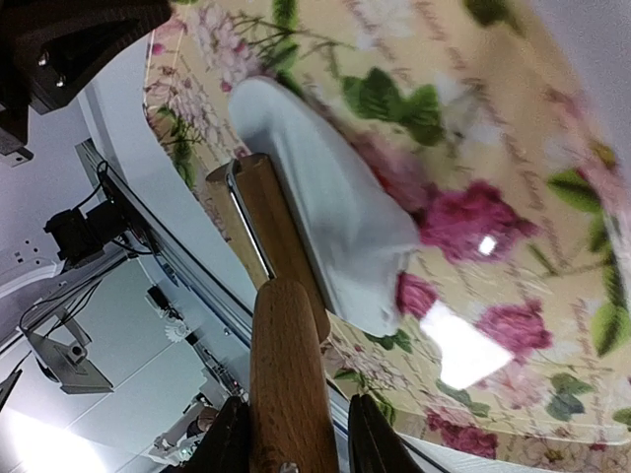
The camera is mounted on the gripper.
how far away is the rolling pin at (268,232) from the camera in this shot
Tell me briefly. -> Roughly 14.6 cm.
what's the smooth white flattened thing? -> It looks like a piece of white dough or modelling clay.
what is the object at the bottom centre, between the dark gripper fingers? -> It's the handle of a small hand roller.
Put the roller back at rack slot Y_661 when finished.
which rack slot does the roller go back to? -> Slot Y_661
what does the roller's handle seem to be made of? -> It seems to be made of wood.
